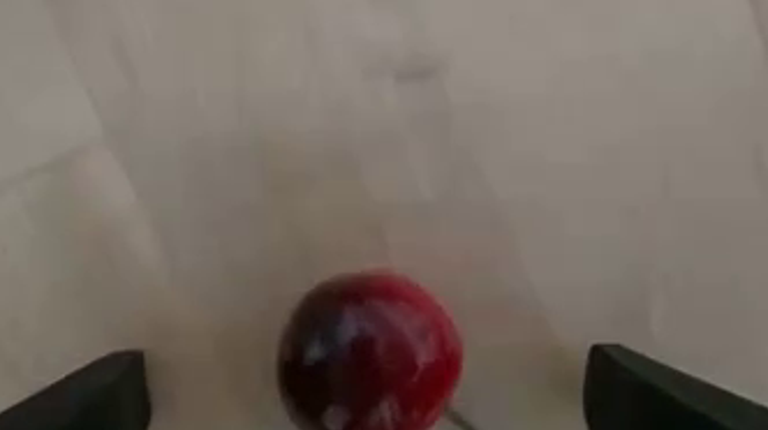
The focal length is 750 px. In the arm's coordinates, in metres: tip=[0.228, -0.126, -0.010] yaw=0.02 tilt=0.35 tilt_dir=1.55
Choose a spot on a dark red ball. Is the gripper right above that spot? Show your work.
Dark red ball: at (371, 345)
Going straight down, the gripper lands at: (363, 375)
Gap right in the image ≈ -0.001 m
Gap up in the image ≈ 0.007 m
Image right, in the arm's axes = (cos(yaw), sin(yaw)) = (cos(0.02), sin(0.02)) = (1.000, 0.020)
Image up, in the arm's axes = (-sin(yaw), cos(yaw)) = (-0.020, 1.000)
Move = gap right × image right + gap up × image up = -0.001 × (1.000, 0.020) + 0.007 × (-0.020, 1.000) = (-0.001, 0.007) m
Target = tip + move = (0.228, -0.126) + (-0.001, 0.007) = (0.227, -0.119) m
Length of the move = √((-0.001)² + 0.007²) = 0.007 m
Lined up (within 0.02 m)? 0.007 < 0.02, so yes
